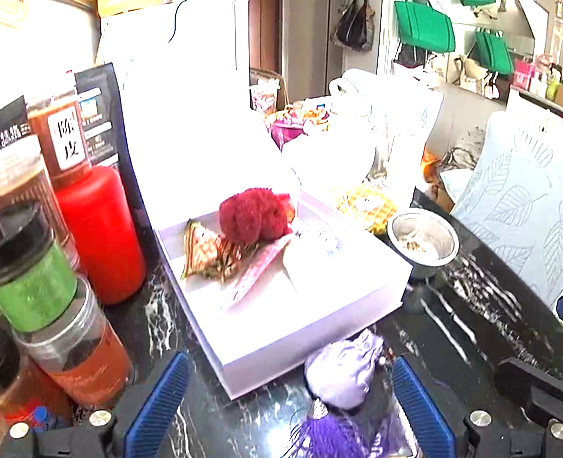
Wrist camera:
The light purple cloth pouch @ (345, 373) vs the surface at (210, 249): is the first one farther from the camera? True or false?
False
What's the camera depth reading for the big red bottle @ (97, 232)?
The depth is 11.3 inches.
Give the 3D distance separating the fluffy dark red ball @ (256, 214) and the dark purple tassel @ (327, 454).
9.9 inches or so.
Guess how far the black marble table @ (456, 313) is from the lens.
13.0 inches, roughly.
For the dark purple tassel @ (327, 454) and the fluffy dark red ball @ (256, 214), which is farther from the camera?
I'd go with the fluffy dark red ball.
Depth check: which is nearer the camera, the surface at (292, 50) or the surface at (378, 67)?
The surface at (378, 67) is closer.
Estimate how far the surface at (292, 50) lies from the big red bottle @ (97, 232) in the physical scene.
Around 148.5 inches.
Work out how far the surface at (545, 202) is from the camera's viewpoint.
20.2 inches, roughly.
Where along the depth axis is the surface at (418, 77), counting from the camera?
68.7 inches.
